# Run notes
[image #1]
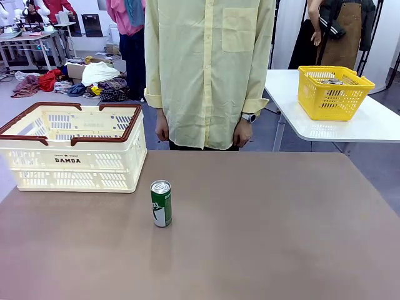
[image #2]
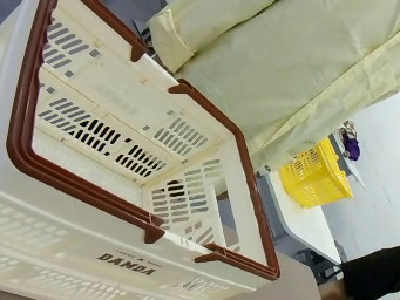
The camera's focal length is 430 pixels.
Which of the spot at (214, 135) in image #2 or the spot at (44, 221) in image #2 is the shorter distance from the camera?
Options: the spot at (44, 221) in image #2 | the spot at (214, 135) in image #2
the spot at (44, 221) in image #2
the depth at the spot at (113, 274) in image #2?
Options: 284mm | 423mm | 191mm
423mm
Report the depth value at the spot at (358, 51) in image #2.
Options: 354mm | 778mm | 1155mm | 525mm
778mm
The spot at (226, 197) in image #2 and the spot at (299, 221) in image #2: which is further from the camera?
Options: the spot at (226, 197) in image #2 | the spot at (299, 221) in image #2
the spot at (299, 221) in image #2
